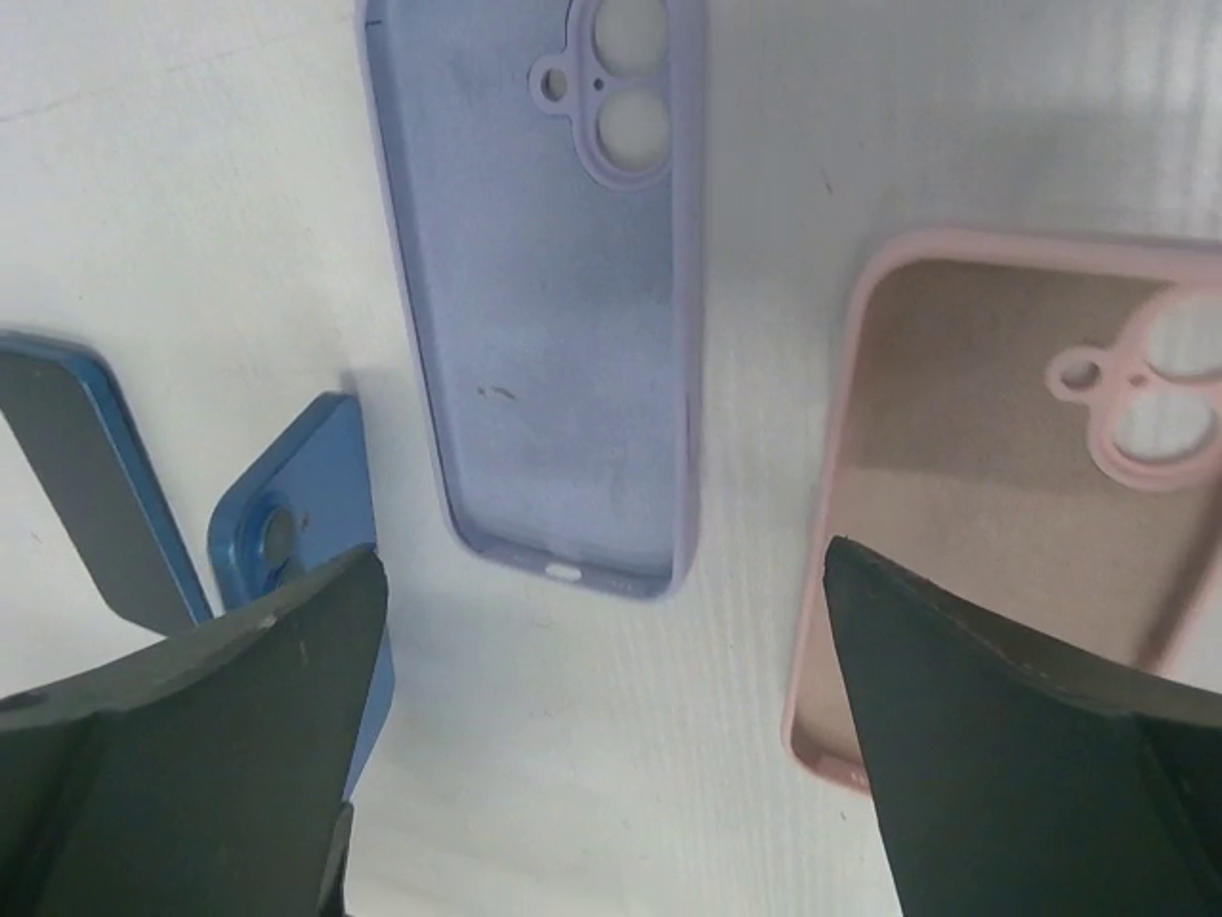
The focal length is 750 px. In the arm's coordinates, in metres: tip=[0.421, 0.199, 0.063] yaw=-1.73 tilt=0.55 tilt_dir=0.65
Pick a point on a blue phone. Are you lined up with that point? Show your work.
Blue phone: at (298, 507)
Going straight down, the gripper lands at: (685, 453)
Error right in the image ≈ -0.099 m
Error up in the image ≈ -0.021 m
Image right, in the arm's axes = (cos(yaw), sin(yaw)) = (cos(-1.73), sin(-1.73)) = (-0.159, -0.987)
Image up, in the arm's axes = (-sin(yaw), cos(yaw)) = (0.987, -0.159)
Move = error right * image right + error up * image up = -0.099 * (-0.159, -0.987) + (-0.021) * (0.987, -0.159) = (-0.005, 0.101) m
Goal = tip + move = (0.421, 0.199) + (-0.005, 0.101) = (0.416, 0.300) m
Length of the move = sqrt((-0.005)^2 + 0.101^2) = 0.101 m
Lined up (within 0.02 m)? 0.101 >= 0.02, so no
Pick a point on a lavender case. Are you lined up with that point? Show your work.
Lavender case: at (554, 268)
Going straight down, the gripper lands at: (685, 453)
Error right in the image ≈ -0.034 m
Error up in the image ≈ 0.043 m
Image right, in the arm's axes = (cos(yaw), sin(yaw)) = (cos(-1.73), sin(-1.73)) = (-0.159, -0.987)
Image up, in the arm's axes = (-sin(yaw), cos(yaw)) = (0.987, -0.159)
Move = error right * image right + error up * image up = -0.034 * (-0.159, -0.987) + 0.043 * (0.987, -0.159) = (0.048, 0.027) m
Goal = tip + move = (0.421, 0.199) + (0.048, 0.027) = (0.469, 0.226) m
Length of the move = sqrt(0.048^2 + 0.027^2) = 0.055 m
Lined up (within 0.02 m)? 0.055 >= 0.02, so no
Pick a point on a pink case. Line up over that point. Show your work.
Pink case: at (999, 367)
Going straight down, the gripper lands at: (685, 453)
Error right in the image ≈ 0.064 m
Error up in the image ≈ 0.034 m
Image right, in the arm's axes = (cos(yaw), sin(yaw)) = (cos(-1.73), sin(-1.73)) = (-0.159, -0.987)
Image up, in the arm's axes = (-sin(yaw), cos(yaw)) = (0.987, -0.159)
Move = error right * image right + error up * image up = 0.064 * (-0.159, -0.987) + 0.034 * (0.987, -0.159) = (0.023, -0.069) m
Goal = tip + move = (0.421, 0.199) + (0.023, -0.069) = (0.444, 0.130) m
Length of the move = sqrt(0.023^2 + (-0.069)^2) = 0.073 m
Lined up already (within 0.02 m)? 0.073 >= 0.02, so no
